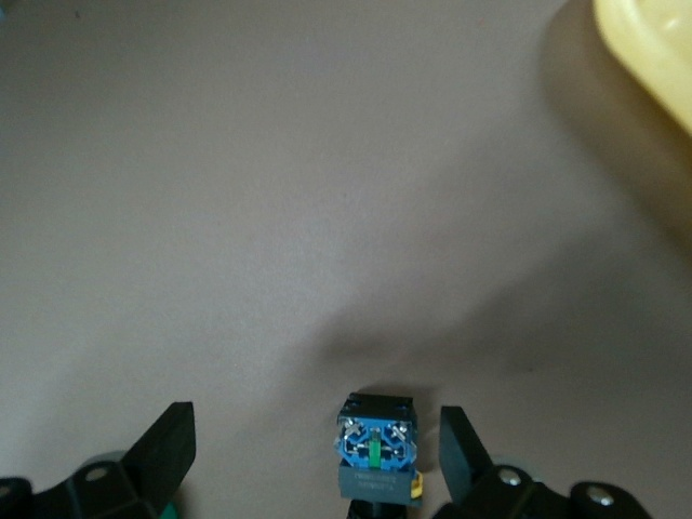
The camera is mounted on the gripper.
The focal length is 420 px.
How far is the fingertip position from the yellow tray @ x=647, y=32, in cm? 18.8 cm
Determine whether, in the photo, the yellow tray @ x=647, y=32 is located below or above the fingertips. above
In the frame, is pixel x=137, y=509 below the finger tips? yes
